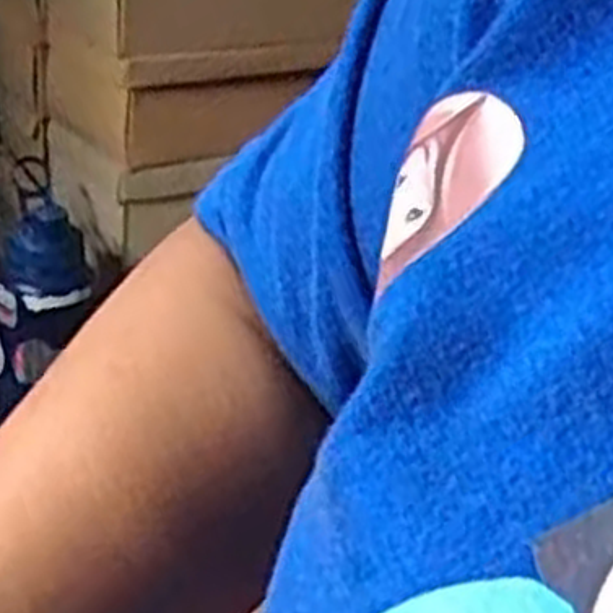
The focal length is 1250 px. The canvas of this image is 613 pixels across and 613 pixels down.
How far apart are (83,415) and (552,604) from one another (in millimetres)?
173

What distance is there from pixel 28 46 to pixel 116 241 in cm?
22.0

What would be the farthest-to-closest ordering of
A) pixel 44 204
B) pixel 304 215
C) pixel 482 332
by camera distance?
pixel 44 204
pixel 304 215
pixel 482 332

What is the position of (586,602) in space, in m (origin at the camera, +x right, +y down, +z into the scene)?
(0.036, 0.038, 0.166)

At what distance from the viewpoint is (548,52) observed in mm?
213

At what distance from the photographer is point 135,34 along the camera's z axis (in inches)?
42.18

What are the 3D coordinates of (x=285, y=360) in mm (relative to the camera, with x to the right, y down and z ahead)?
(-6, 14, 327)

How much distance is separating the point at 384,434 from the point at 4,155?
4.016 feet

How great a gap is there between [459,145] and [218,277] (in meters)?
0.130

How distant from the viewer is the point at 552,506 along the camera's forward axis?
0.177 metres

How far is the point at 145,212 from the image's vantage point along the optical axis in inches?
45.12

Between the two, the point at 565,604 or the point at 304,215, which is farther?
the point at 304,215

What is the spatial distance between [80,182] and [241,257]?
90.4 centimetres

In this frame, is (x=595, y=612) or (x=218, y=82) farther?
(x=218, y=82)

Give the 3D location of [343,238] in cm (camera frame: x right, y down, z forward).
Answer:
(0.9, -1.6, 29.4)

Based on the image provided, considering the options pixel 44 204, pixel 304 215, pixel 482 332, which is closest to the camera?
pixel 482 332

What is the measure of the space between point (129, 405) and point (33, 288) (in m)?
0.780

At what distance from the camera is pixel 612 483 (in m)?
0.176

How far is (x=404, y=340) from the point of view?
19.6 cm

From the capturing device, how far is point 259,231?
1.083ft

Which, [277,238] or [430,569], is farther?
[277,238]

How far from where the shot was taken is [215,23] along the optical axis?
1.127 metres

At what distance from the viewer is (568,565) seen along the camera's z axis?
0.171 m
